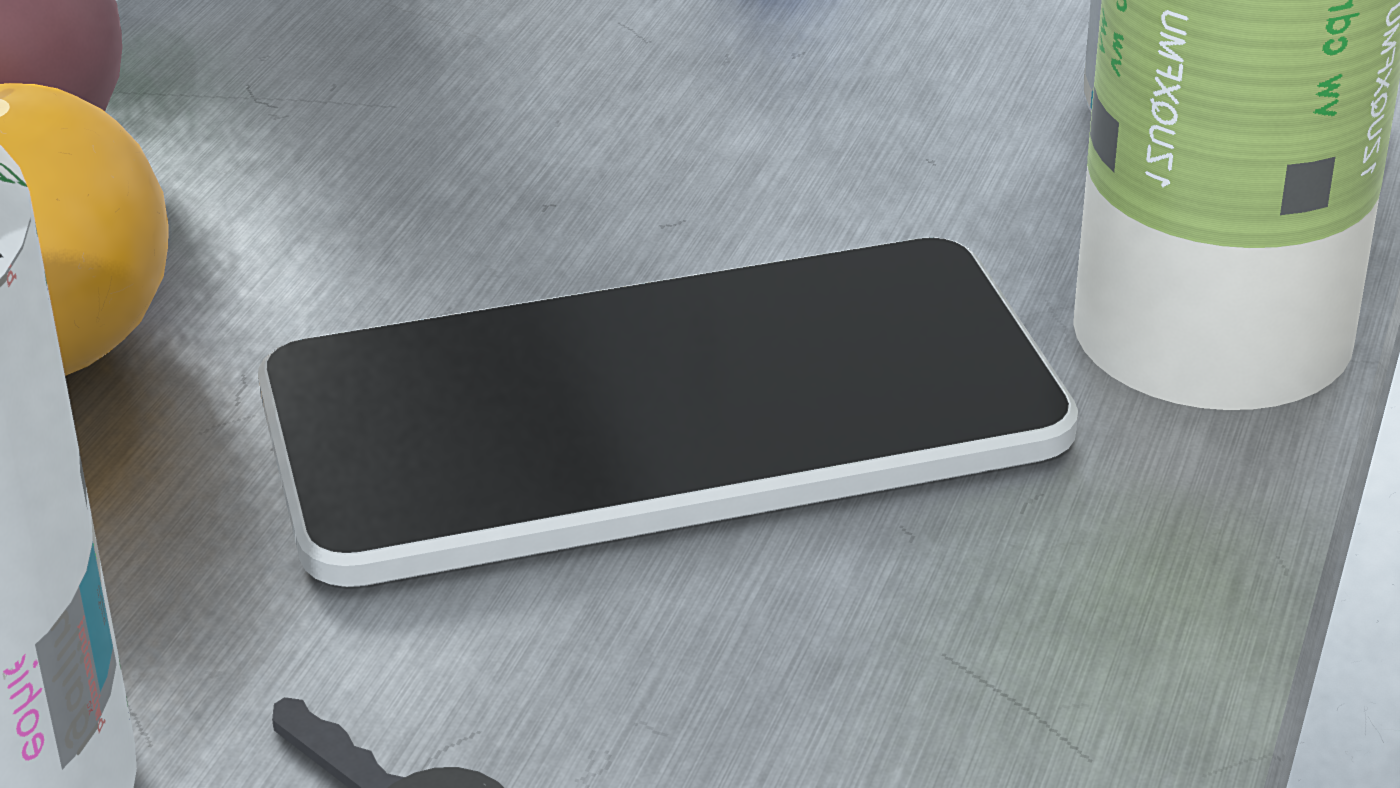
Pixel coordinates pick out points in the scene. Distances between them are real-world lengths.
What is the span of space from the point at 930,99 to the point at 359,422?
0.625 ft

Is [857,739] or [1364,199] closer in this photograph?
[857,739]

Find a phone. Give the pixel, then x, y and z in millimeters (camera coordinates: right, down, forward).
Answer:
[652,408], at (-10, 3, 526)

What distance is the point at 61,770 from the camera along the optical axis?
412mm

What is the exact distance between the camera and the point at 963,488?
0.517 m

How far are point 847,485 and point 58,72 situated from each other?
0.208 meters

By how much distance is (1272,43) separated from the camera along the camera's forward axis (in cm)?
48.6

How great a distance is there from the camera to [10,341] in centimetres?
37.3

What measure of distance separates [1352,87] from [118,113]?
30.6 cm

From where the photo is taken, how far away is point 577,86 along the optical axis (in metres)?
0.650

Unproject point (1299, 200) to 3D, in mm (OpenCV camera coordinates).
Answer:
(117, -38, 508)

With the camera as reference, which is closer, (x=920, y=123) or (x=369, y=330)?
(x=369, y=330)

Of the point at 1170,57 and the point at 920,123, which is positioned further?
the point at 920,123

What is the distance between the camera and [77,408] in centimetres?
54.2

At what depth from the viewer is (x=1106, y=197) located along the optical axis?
1.733 feet

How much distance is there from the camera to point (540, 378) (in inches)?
21.05

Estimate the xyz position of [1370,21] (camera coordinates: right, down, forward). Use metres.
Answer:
(0.127, -0.070, 0.489)

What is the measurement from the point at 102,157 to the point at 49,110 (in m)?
0.015
